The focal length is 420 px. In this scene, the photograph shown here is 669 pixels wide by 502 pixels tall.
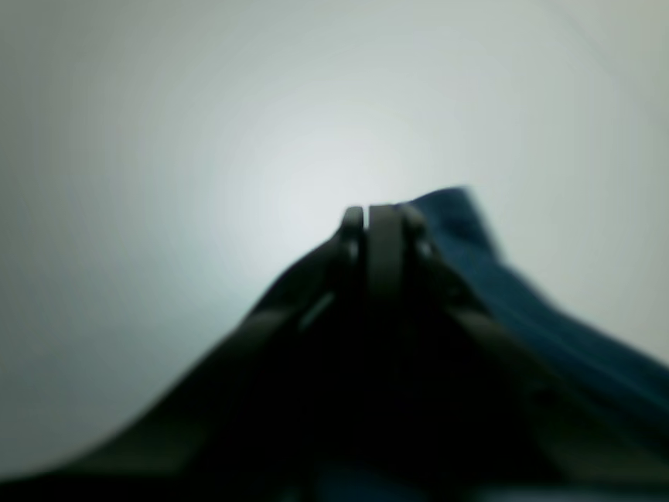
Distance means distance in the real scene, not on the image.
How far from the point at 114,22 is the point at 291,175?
126mm

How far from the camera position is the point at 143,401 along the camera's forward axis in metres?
0.16

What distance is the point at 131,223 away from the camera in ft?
0.62

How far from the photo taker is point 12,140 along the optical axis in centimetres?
19.6

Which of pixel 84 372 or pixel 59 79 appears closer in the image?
pixel 84 372

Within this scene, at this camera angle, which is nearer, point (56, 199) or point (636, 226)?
point (56, 199)

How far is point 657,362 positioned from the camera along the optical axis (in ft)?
0.69

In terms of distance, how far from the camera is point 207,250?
191mm

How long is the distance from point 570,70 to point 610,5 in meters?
0.11

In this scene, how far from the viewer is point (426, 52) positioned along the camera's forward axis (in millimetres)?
273

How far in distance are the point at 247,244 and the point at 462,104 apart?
0.539 ft

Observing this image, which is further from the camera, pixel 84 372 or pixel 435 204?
pixel 435 204

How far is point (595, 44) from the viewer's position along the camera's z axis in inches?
12.56

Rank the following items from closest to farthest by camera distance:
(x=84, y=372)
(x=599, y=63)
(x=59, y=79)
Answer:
(x=84, y=372) → (x=59, y=79) → (x=599, y=63)

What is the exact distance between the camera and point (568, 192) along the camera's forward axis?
9.77 inches

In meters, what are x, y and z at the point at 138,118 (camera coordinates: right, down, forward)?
(-0.093, -0.063, 0.212)

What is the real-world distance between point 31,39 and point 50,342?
0.15m

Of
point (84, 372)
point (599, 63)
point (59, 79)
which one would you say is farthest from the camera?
point (599, 63)

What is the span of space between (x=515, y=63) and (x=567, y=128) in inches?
2.34

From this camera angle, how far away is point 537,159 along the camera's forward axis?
254 millimetres

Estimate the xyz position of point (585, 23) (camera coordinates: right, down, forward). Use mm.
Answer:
(205, -186, 327)

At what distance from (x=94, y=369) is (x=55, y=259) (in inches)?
1.91

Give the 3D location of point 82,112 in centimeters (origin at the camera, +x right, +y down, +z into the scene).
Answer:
(-11.7, -6.4, 20.8)
